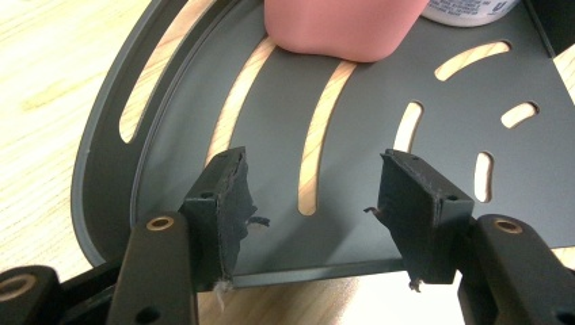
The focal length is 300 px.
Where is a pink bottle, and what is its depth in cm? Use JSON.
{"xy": [350, 30], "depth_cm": 12.8}
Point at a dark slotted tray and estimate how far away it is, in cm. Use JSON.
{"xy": [134, 178], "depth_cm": 11.6}
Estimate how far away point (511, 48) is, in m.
0.17
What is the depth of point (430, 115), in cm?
14.5
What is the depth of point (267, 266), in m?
0.11
